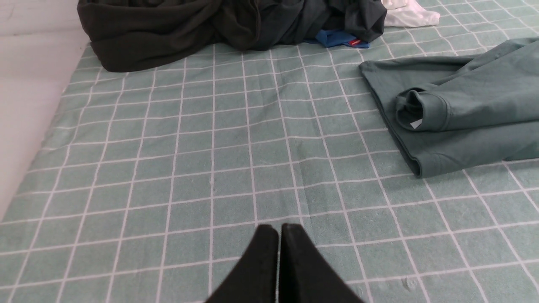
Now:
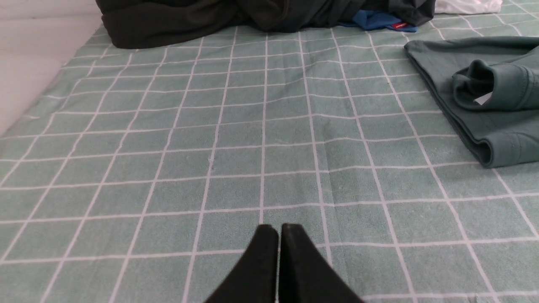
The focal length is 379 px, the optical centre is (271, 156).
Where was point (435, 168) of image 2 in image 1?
[381, 180]
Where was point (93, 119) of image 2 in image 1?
[105, 149]
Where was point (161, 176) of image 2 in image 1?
[174, 199]
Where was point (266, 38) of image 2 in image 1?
[241, 57]
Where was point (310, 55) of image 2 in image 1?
[281, 75]
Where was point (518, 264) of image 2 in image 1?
[435, 252]
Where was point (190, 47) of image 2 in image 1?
[175, 69]
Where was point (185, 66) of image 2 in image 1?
[175, 90]
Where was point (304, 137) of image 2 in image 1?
[283, 158]
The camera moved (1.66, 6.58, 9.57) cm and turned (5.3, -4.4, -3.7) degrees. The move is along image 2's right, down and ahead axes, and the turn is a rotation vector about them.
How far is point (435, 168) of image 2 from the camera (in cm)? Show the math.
Same point in image 1: (381, 180)
Lens distortion: small
Corrected for the turn = (381, 180) rotated by (-5.3, 4.4, 3.7) degrees = (412, 225)
Disparity in y = 225 - 168 = 57 px
Pixels from centre = 225 - 156 = 69 px
Depth = (focal length * move down - pixels from centre * move ahead) / disparity = (379 * 6.58 - 69 * 9.57) / 57 = (2493.82 - 660.33) / 57 = 1833.49 / 57 = 32.2 cm
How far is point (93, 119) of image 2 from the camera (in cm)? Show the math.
Same point in image 1: (105, 149)
Lens distortion: small
Corrected for the turn = (105, 149) rotated by (-5.3, 4.4, 3.7) degrees = (138, 174)
Disparity in y = 174 - 119 = 55 px
Pixels from centre = 174 - 156 = 18 px
Depth = (focal length * move down - pixels from centre * move ahead) / disparity = (379 * 6.58 - 18 * 9.57) / 55 = (2493.82 - 172.26) / 55 = 2321.56 / 55 = 42.2 cm
